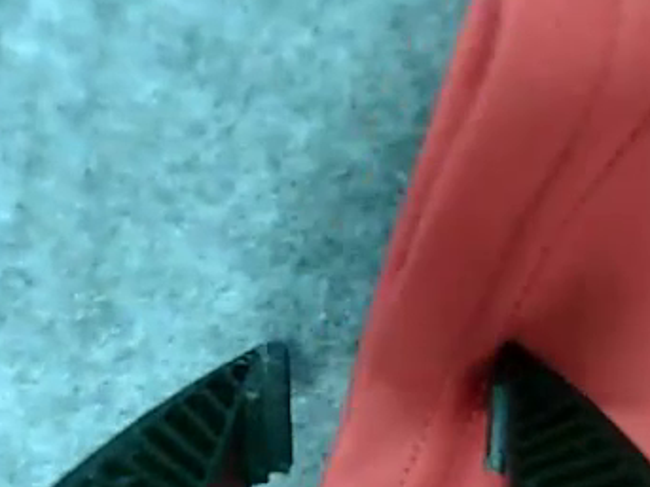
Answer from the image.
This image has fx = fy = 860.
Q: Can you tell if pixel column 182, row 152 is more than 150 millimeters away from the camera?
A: no
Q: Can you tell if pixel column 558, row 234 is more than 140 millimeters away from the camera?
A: no
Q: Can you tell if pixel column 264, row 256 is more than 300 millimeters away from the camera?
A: no
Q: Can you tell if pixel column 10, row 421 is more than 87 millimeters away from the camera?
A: yes
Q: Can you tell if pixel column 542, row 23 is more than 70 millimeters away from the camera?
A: yes
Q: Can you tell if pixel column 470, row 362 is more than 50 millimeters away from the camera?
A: yes
